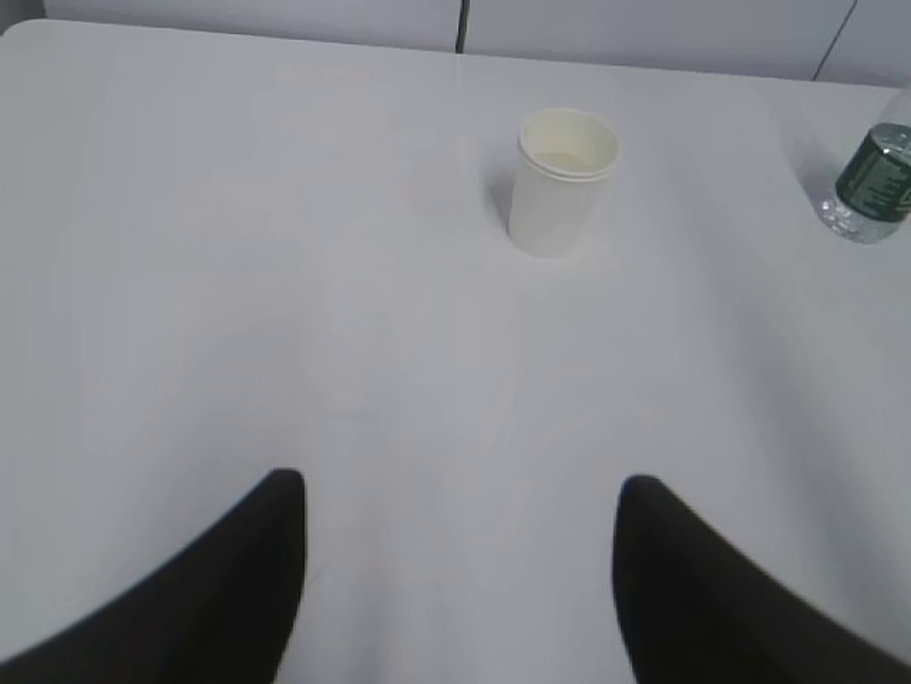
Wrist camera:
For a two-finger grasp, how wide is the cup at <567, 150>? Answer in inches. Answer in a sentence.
Side to side, the width of the cup at <567, 150> is about 2.2 in.
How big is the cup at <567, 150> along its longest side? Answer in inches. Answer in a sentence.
Tip to tip, the cup at <567, 150> measures about 4.2 in.
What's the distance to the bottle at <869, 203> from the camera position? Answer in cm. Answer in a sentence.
From the viewpoint of this photo, the bottle at <869, 203> is 52.5 cm away.
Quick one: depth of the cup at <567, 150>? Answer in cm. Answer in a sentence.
The distance from the camera to the cup at <567, 150> is 50.8 cm.
